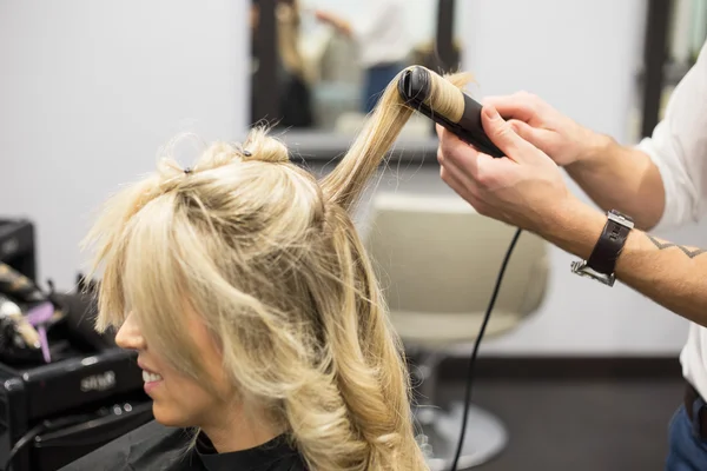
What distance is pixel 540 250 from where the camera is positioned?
2580mm

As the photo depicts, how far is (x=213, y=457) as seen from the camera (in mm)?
1013

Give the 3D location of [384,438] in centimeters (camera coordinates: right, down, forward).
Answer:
(4, 24, 95)

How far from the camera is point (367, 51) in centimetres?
300

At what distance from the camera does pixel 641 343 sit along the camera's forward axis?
3283 millimetres

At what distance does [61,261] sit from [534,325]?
1.81 m

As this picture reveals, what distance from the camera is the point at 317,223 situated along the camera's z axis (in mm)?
931

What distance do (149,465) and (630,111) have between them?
8.18ft

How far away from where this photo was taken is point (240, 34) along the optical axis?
2.88 meters

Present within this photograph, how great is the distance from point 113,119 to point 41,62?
30cm

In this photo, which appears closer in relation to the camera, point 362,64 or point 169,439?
point 169,439

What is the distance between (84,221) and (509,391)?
5.68 feet

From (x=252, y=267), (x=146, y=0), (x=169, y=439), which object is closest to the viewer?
(x=252, y=267)

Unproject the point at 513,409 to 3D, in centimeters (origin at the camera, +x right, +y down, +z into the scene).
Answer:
(60, 65, 301)

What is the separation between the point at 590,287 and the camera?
319 centimetres

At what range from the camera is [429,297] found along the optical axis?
8.16 ft

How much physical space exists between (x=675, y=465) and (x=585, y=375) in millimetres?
2108

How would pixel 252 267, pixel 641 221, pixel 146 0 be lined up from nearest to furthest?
pixel 252 267
pixel 641 221
pixel 146 0

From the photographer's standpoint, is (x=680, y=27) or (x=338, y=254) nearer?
(x=338, y=254)

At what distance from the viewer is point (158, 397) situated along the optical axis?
0.95 m

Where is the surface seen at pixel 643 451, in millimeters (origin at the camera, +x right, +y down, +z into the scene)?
(967, 720, 2686)

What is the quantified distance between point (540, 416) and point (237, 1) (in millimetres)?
1849

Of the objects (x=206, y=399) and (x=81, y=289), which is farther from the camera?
(x=81, y=289)
